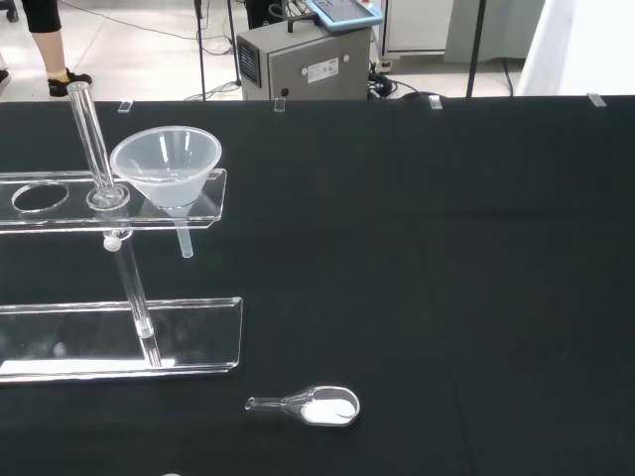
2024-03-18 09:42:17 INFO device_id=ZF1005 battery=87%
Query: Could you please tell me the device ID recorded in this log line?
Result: The device ID recorded in the log line is ZF1005.
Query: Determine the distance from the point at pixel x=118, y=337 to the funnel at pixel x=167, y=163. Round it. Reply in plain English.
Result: A straight line from the point at pixel x=118, y=337 to the funnel at pixel x=167, y=163 would be 22 cm long.
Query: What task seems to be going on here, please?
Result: It looks like a lab setup for transferring a white substance using a scoop and a funnel.
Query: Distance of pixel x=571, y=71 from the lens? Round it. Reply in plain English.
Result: From where the picture was taken, pixel x=571, y=71 is about 146 cm away.
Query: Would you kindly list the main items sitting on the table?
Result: Clear rack, funnel, clear tube, scoop with white contents
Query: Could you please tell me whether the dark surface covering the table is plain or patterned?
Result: Plain, with no pattern
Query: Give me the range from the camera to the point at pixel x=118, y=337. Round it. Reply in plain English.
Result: The estimated depth of the point at pixel x=118, y=337 from the camera is 64 cm.
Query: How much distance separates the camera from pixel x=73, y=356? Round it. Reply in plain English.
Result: Seen from the camera, pixel x=73, y=356 lies at a depth of 62 cm.
